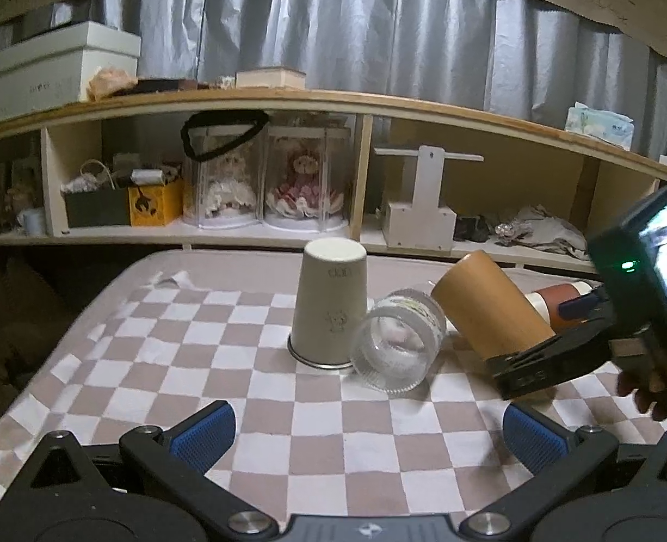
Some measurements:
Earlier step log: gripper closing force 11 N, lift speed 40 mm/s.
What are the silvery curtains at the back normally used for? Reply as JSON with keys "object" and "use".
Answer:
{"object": "curtains", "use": "covering a window to block light and give privacy"}
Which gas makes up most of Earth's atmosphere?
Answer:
nitrogen
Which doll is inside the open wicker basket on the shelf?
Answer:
Neither doll is in a wicker basket; they're inside clear display cases.
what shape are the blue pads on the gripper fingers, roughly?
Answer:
roughly rectangular
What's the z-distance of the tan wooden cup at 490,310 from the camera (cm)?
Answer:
32.6
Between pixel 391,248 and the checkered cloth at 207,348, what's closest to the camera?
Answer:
checkered cloth at 207,348
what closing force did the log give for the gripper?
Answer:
The log gave a closing force of 11 N.
